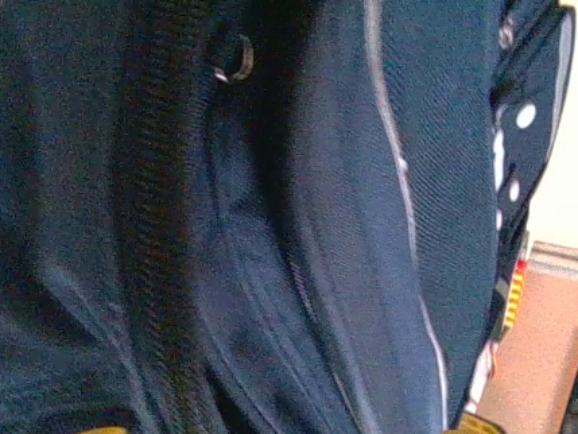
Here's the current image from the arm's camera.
Q: How much more distant than the spot at (522, 69) is the spot at (509, 371)? Answer in inches.
A: 20.7
Q: What distance separates the spot at (100, 413) from the camera? Answer in inches.
A: 4.6
Q: how far the spot at (553, 171) from the spot at (530, 313)
Answer in inches.
A: 10.9
